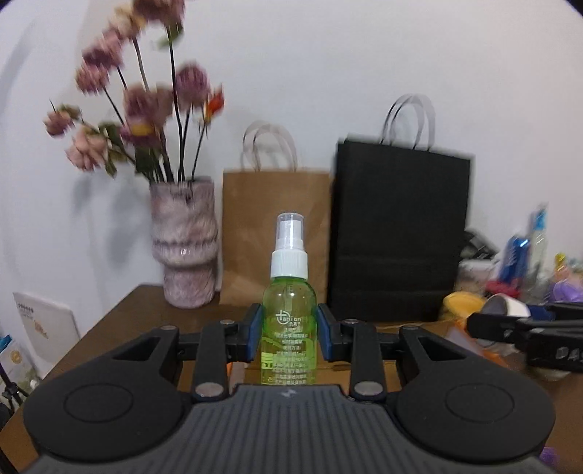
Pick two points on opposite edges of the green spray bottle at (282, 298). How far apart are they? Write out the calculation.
True size ≈ 2.9 cm
Endpoints: (262, 298), (316, 299)
Size in pixels = √((316 − 262)² + (299 − 298)²) = 54 px
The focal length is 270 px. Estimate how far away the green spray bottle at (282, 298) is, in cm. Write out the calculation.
Distance = focal length × true size / size in pixels = 270 × 2.9 / 54 = 14.5 cm
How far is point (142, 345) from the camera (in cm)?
8.2
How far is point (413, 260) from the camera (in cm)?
45.8
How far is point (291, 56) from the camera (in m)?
0.463
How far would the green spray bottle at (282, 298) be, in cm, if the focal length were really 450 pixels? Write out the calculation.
Distance = focal length × true size / size in pixels = 450 × 2.9 / 54 = 24.2 cm
